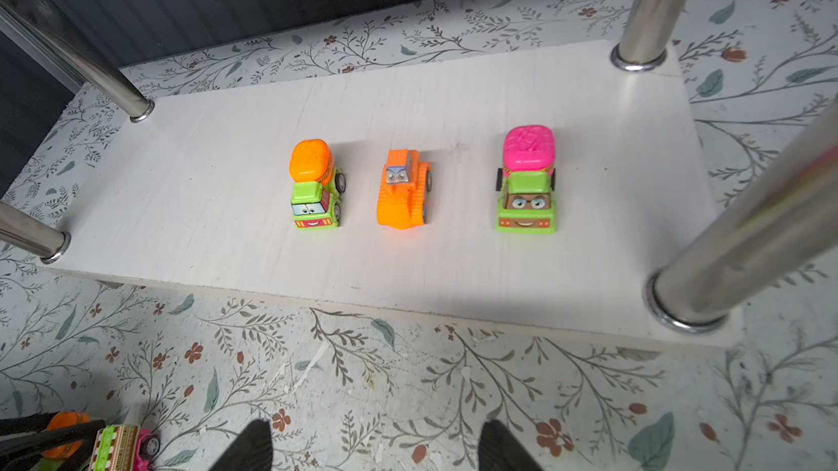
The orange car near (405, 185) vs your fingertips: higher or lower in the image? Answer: Higher.
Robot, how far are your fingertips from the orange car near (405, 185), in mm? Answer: Roughly 136 millimeters.
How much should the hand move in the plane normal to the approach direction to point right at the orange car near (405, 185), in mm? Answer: Right: 19 millimeters, up: 25 millimeters.
